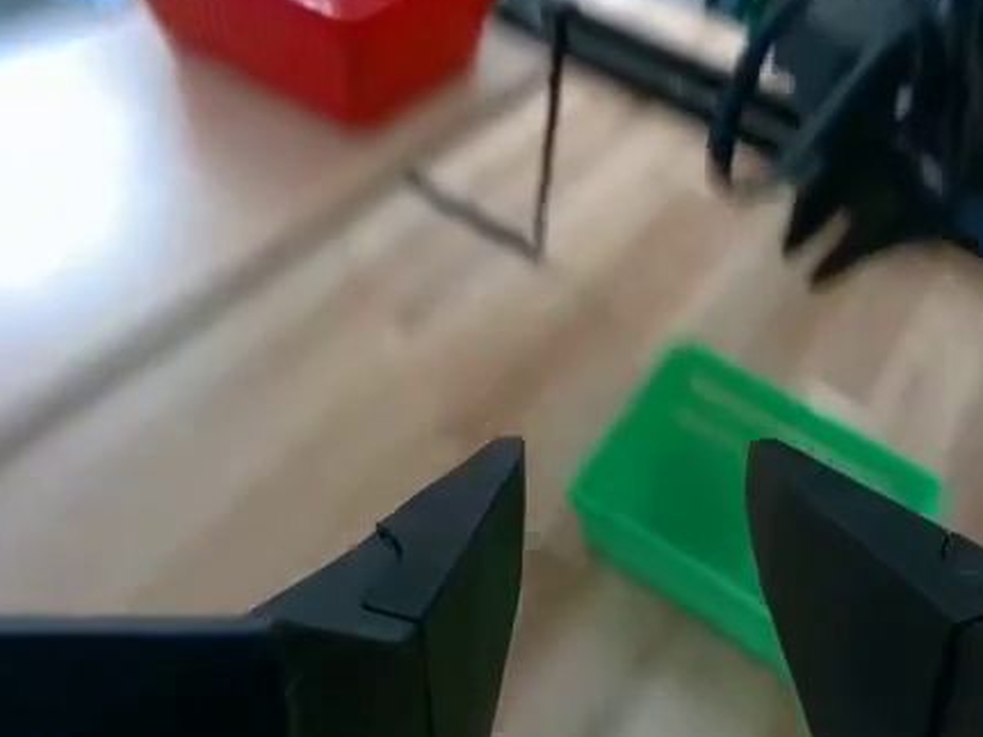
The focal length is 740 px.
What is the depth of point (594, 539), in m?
0.374
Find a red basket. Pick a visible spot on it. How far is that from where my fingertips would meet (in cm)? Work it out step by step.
Where the fingertips would meet: pixel (650, 475), depth ≈ 11.0 cm
Red basket: pixel (361, 39), depth ≈ 29.9 cm
Ahead = object depth - fingertip depth = 29.9 - 11.0 = 18.9 cm
Right of the fingertips ≈ -10.0 cm
Down from the fingertips ≈ -14.3 cm
Total distance = √(ahead² + right² + down²) = √(18.9² + (-10.0)² + (-14.3)²) = 25.7 cm
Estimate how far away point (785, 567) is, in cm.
8.9
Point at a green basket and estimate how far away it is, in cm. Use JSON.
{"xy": [660, 480], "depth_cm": 41.3}
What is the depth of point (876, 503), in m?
0.082
